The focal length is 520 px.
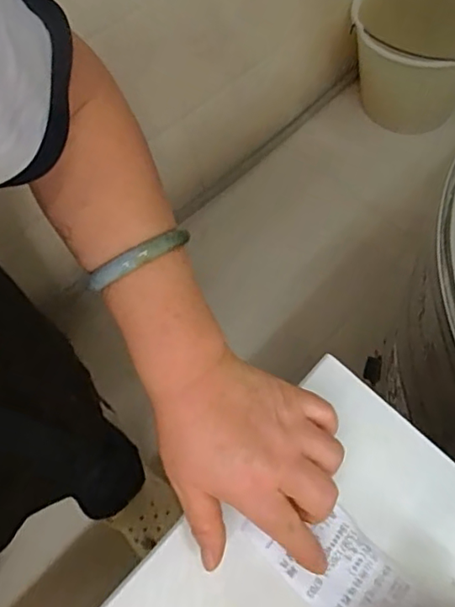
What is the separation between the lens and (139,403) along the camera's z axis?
4.198 ft

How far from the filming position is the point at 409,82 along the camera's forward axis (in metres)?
1.18

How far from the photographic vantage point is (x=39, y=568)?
3.567ft

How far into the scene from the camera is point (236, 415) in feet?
1.15

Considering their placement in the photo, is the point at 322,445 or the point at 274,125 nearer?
the point at 322,445

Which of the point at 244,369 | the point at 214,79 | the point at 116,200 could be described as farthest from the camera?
the point at 214,79

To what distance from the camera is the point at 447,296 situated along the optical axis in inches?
16.00

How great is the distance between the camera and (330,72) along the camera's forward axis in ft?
4.28

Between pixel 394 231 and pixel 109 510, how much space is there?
0.83 metres

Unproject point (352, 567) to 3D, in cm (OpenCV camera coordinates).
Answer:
(8.5, 16.7, 37.4)

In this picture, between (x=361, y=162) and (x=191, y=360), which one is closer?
(x=191, y=360)

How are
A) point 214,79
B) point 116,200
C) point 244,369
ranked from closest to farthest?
1. point 116,200
2. point 244,369
3. point 214,79

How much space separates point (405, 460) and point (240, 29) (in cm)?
96.5

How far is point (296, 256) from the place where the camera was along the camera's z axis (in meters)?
1.29

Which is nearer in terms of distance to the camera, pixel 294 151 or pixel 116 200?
pixel 116 200

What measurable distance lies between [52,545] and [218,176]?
88.7 cm

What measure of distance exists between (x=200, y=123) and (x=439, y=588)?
1.12 metres

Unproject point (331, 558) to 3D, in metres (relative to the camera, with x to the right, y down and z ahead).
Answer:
(0.072, 0.163, 0.377)

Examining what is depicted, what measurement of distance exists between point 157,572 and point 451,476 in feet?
0.69

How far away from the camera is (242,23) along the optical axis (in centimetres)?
103.5

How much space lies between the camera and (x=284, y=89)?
1.25 m

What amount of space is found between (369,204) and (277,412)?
103.5 cm

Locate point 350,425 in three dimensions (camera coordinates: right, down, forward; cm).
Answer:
(9.5, 8.8, 41.1)
